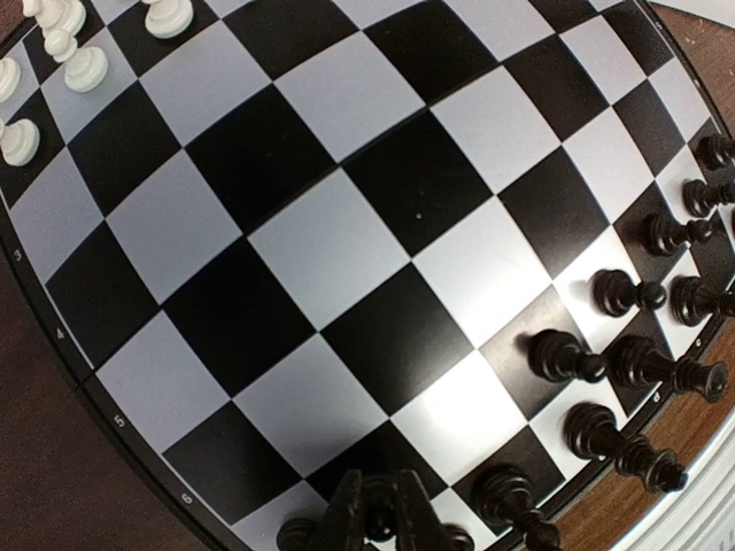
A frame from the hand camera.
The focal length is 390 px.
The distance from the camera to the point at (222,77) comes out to 9.5 cm.
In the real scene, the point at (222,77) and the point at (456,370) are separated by 10.9 cm, point to point.
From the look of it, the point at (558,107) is 10.8 cm from the camera.
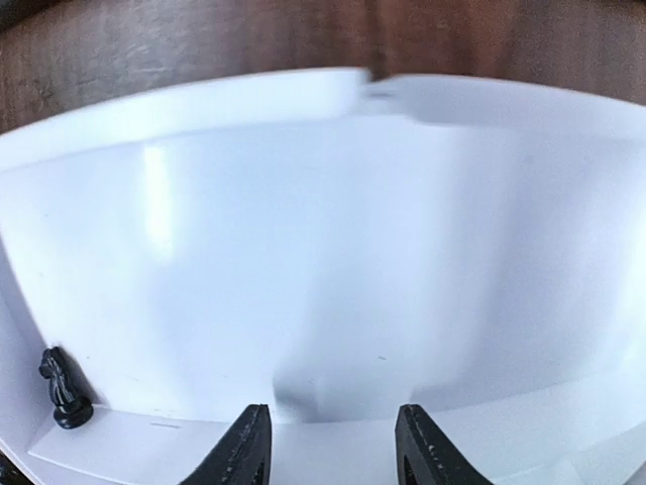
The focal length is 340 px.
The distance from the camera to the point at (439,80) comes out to 6.7 cm.
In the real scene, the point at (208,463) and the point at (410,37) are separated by 10.4 cm, point to point.
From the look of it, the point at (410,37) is 6.6 cm from the camera.
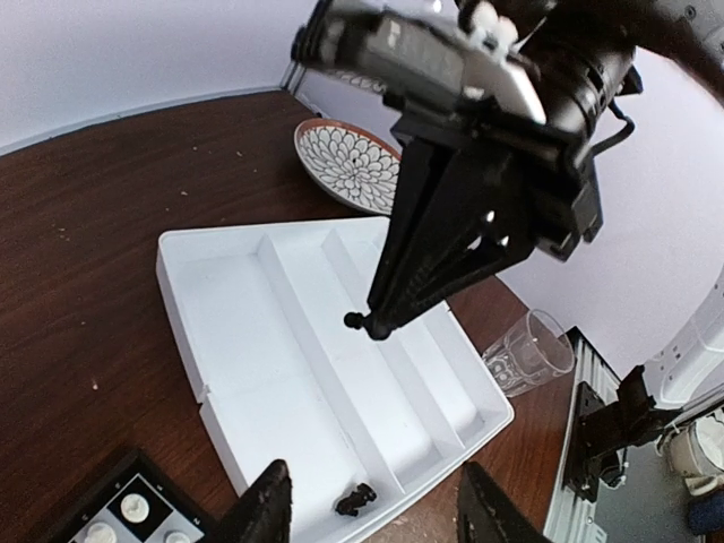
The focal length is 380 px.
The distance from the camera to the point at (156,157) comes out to 37.4 cm.
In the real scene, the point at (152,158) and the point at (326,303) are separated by 26.1 cm, point to point.
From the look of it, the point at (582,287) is 57.6 cm from the camera.
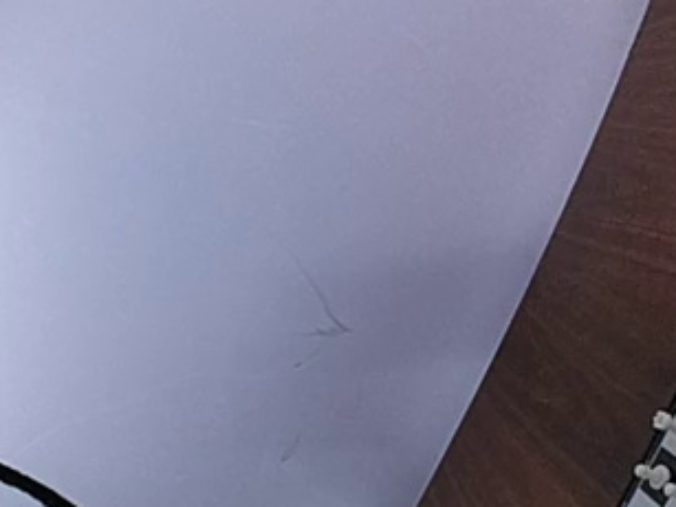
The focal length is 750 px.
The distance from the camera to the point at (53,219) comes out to 72.3 cm.
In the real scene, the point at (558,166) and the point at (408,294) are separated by 21.5 cm, point to point.
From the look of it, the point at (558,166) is 78.7 cm from the camera.
